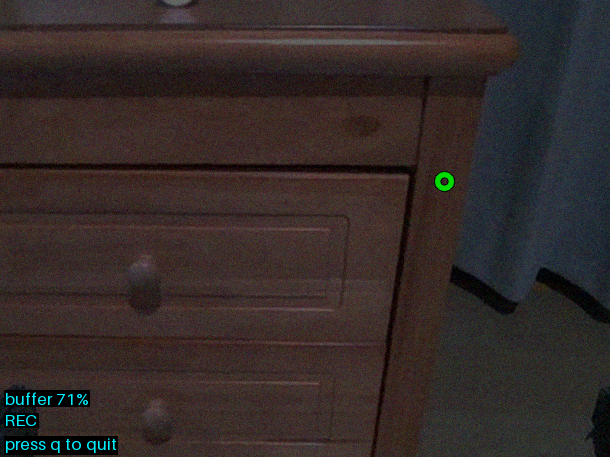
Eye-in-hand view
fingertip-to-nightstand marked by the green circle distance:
394mm
